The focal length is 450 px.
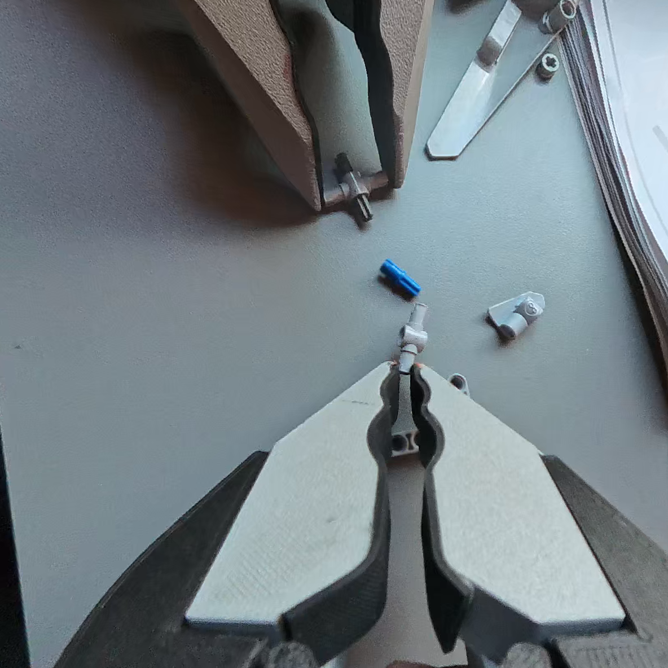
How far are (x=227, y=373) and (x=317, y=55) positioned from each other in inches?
4.70

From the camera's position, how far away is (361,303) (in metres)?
0.16

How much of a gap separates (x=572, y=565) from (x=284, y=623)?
0.04m

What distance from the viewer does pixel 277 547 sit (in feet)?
0.24

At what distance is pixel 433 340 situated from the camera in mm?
161

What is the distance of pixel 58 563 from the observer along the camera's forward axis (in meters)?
0.14

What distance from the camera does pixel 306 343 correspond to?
0.522 ft

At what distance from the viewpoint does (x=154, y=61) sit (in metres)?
0.18

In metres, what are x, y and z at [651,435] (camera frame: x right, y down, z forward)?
(0.124, 0.039, 0.155)

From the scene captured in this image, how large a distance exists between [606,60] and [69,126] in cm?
19.5

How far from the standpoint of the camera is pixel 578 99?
19.0cm

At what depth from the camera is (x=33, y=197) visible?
0.17 meters

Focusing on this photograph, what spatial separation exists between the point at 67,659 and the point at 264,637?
25 mm

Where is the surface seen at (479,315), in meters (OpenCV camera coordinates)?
(0.055, -0.006, 0.165)

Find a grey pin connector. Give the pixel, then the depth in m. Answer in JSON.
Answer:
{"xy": [411, 335], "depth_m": 0.149}
